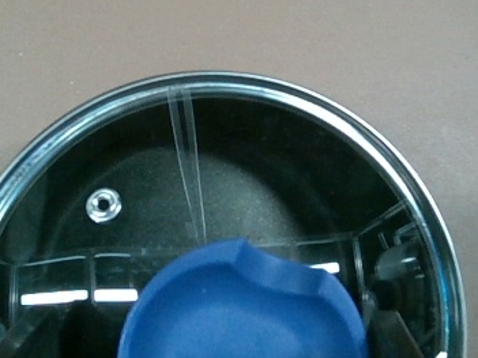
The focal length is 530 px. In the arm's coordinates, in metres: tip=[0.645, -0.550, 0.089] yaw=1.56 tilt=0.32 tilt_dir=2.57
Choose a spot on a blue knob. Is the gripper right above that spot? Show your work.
Blue knob: pixel (243, 355)
Spot straight below the gripper: (214, 340)
Offset right in the picture ≈ 0.002 m
Offset up in the picture ≈ 0.003 m
Picture right, in the arm's axes = (cos(yaw), sin(yaw)) = (cos(1.56), sin(1.56)) = (0.011, 1.000)
Picture up, in the arm's axes = (-sin(yaw), cos(yaw)) = (-1.000, 0.011)
Move = offset right * picture right + offset up * picture up = 0.002 * (0.011, 1.000) + 0.003 * (-1.000, 0.011) = (-0.003, 0.002) m
Goal = tip + move = (0.645, -0.550) + (-0.003, 0.002) = (0.642, -0.548) m
Length of the move = sqrt((-0.003)^2 + 0.002^2) = 0.004 m
Lined up (within 0.02 m)? 0.004 < 0.02, so yes
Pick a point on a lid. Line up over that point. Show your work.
Lid: pixel (258, 161)
Spot straight below the gripper: (214, 340)
Offset right in the picture ≈ 0.026 m
Offset up in the picture ≈ 0.066 m
Picture right, in the arm's axes = (cos(yaw), sin(yaw)) = (cos(1.56), sin(1.56)) = (0.011, 1.000)
Picture up, in the arm's axes = (-sin(yaw), cos(yaw)) = (-1.000, 0.011)
Move = offset right * picture right + offset up * picture up = 0.026 * (0.011, 1.000) + 0.066 * (-1.000, 0.011) = (-0.066, 0.027) m
Goal = tip + move = (0.645, -0.550) + (-0.066, 0.027) = (0.579, -0.523) m
Length of the move = sqrt((-0.066)^2 + 0.027^2) = 0.071 m
Lined up before moving (within 0.02 m)? 0.071 >= 0.02, so no
